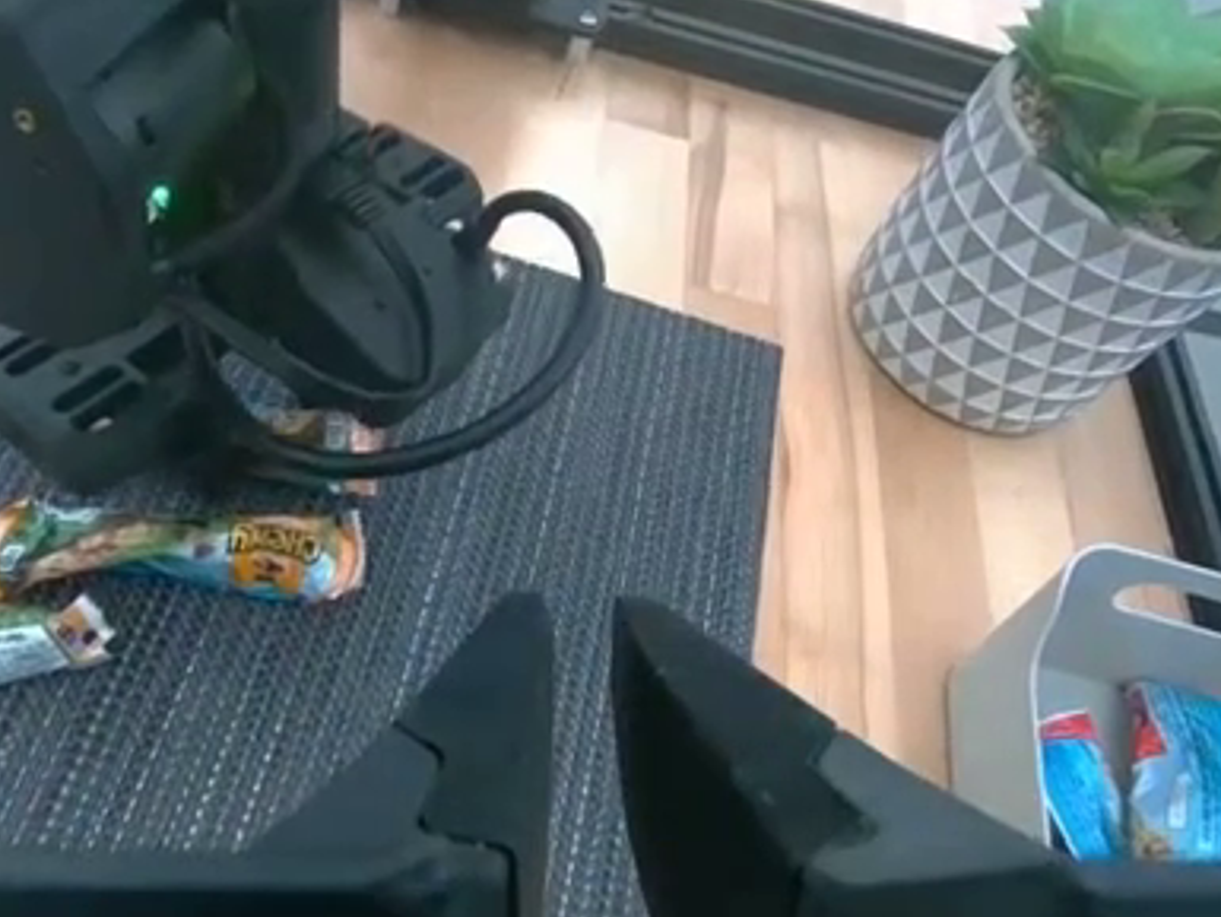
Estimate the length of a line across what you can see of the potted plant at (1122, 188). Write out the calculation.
Actual span: about 13.6 cm
Edge pixels: (1012, 30), (1207, 308)
Span in the image = sqrt((1207 - 1012)^2 + (308 - 30)^2) = 340 px
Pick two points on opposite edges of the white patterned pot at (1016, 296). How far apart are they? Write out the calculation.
Actual span: about 12.1 cm
Edge pixels: (904, 190), (1145, 355)
Span in the image = sqrt((1145 - 904)^2 + (355 - 190)^2) = 292 px
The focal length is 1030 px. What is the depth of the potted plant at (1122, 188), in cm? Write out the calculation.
Distance from the camera = focal length * actual span / span in the image = 1030 * 13.6 / 340 = 41.2 cm
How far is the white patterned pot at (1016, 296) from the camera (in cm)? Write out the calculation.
Distance from the camera = focal length * actual span / span in the image = 1030 * 12.1 / 292 = 42.7 cm
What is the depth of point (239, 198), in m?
0.24
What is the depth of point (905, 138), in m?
0.59
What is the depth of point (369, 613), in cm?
37.9
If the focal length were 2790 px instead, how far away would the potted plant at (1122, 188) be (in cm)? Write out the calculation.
Distance from the camera = focal length * actual span / span in the image = 2790 * 13.6 / 340 = 111.6 cm
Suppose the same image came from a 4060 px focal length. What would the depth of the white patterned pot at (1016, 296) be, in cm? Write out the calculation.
Distance from the camera = focal length * actual span / span in the image = 4060 * 12.1 / 292 = 168.2 cm
